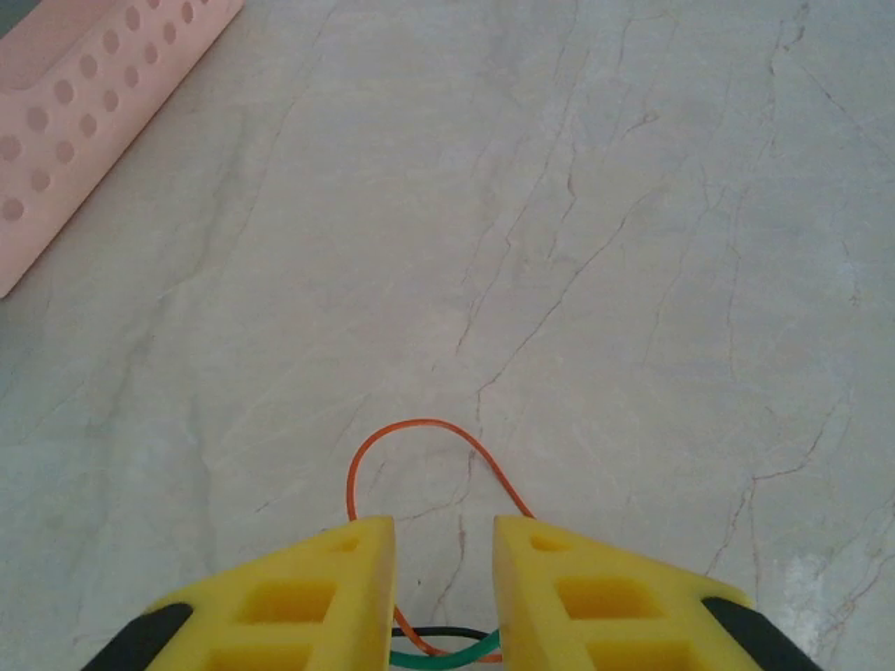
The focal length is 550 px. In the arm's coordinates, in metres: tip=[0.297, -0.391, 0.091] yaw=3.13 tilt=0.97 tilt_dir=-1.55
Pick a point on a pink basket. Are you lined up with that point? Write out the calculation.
Pink basket: pixel (88, 66)
Spot straight below the gripper: (455, 584)
Error right in the picture: about -0.132 m
Error up in the picture: about 0.172 m
Picture right, in the arm's axes = (cos(yaw), sin(yaw)) = (cos(3.13), sin(3.13)) = (-1.000, 0.012)
Picture up, in the arm's axes = (-sin(yaw), cos(yaw)) = (-0.012, -1.000)
Move = error right * picture right + error up * picture up = -0.132 * (-1.000, 0.012) + 0.172 * (-0.012, -1.000) = (0.130, -0.174) m
Target = tip + move = (0.297, -0.391) + (0.130, -0.174) = (0.427, -0.565) m
Distance to move = sqrt(0.130^2 + (-0.174)^2) = 0.217 m
Lined up (within 0.02 m)? 0.217 >= 0.02, so no
